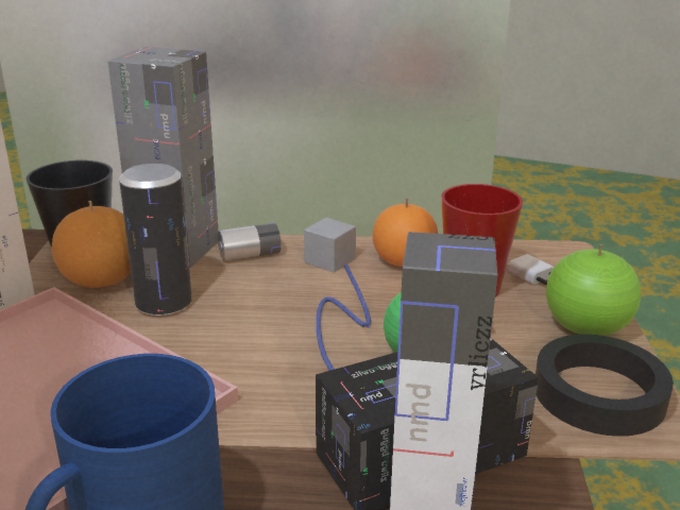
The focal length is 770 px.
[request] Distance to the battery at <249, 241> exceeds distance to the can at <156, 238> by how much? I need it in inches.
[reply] 5.1in.
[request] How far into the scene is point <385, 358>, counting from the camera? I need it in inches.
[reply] 21.1in.
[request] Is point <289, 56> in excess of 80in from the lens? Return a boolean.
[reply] False
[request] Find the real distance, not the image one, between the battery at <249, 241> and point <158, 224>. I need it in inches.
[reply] 5.8in.
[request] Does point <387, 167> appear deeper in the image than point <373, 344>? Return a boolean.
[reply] True
